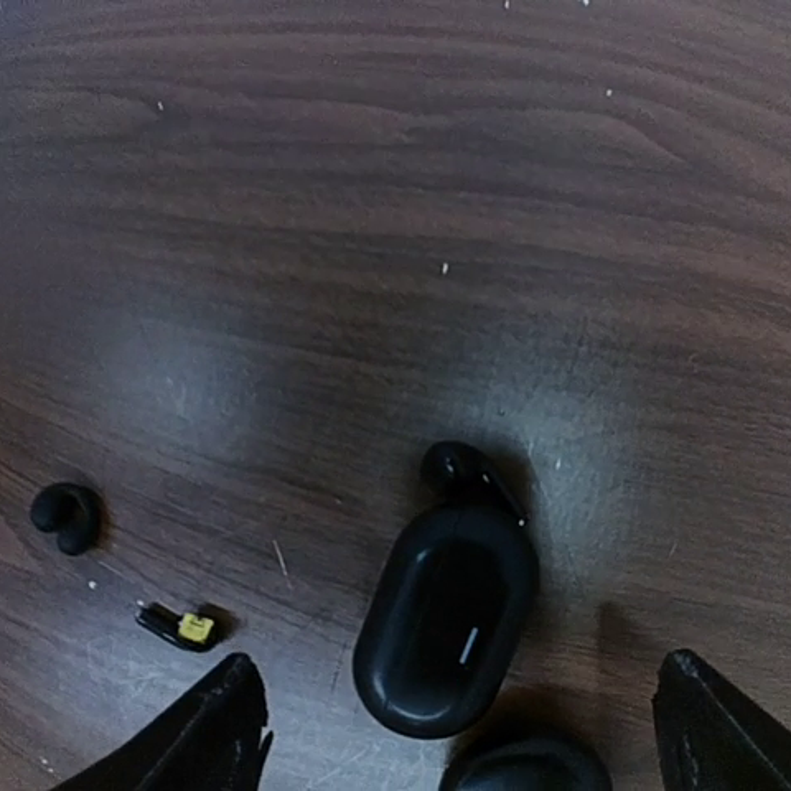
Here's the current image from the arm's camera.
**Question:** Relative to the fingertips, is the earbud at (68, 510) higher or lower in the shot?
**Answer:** Higher.

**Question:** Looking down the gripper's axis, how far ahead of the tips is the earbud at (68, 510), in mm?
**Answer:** Around 64 millimetres.

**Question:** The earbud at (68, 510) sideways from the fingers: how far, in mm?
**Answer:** Left 132 millimetres.

